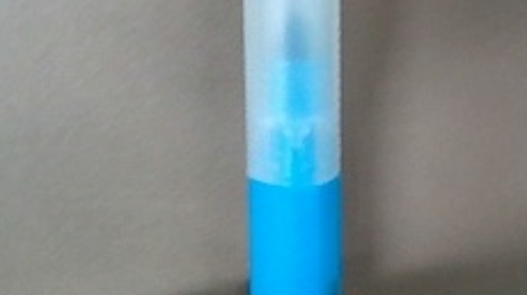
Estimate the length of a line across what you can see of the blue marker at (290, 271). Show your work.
Real size ≈ 1.5 cm
Opposite edges: (251, 272), (340, 271)
Apparent size = √((340 − 251)² + (272 − 271)²) = 89 px
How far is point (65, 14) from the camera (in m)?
0.164
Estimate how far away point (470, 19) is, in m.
0.161
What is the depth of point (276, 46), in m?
0.135
